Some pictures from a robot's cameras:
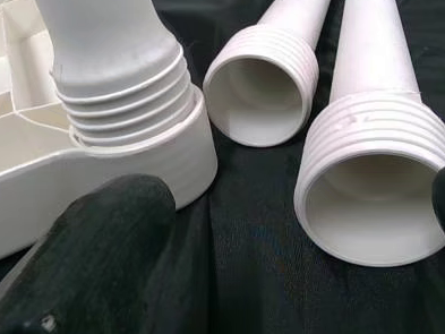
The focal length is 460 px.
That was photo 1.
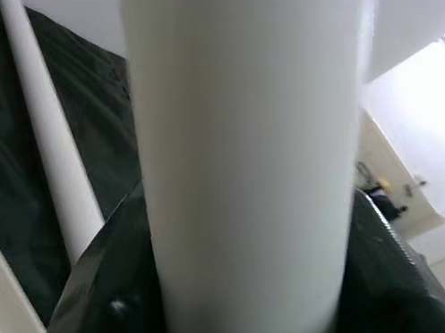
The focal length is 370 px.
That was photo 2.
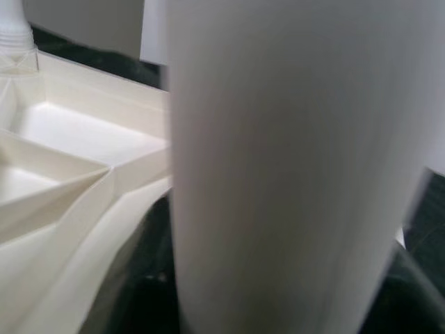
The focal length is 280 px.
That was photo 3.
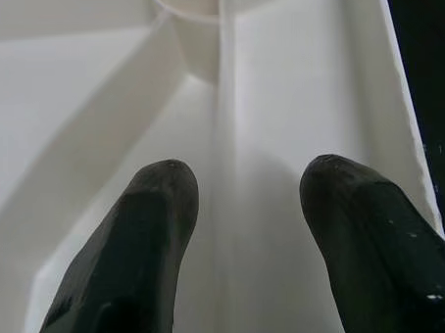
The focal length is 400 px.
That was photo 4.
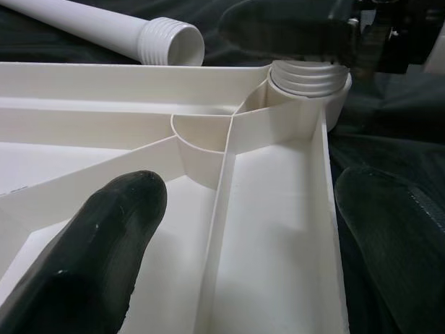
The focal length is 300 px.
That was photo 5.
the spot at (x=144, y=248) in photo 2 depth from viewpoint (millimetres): 60
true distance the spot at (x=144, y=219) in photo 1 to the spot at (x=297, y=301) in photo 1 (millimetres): 66
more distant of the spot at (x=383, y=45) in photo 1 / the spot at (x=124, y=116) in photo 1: spot at (x=383, y=45) in photo 1
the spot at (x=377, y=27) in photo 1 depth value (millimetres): 195
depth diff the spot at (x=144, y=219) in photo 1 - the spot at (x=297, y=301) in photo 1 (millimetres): -48
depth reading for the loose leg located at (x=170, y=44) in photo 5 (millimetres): 234
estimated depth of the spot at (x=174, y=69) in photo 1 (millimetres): 155
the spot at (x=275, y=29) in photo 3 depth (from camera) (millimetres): 46
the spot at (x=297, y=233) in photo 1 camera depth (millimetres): 154
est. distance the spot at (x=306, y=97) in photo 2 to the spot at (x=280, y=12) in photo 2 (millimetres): 13
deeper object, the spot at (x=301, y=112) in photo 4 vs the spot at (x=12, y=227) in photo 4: spot at (x=301, y=112) in photo 4
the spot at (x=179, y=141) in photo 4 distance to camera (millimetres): 139
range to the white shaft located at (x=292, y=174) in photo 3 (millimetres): 54
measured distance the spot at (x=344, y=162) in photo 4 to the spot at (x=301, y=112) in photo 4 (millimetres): 49
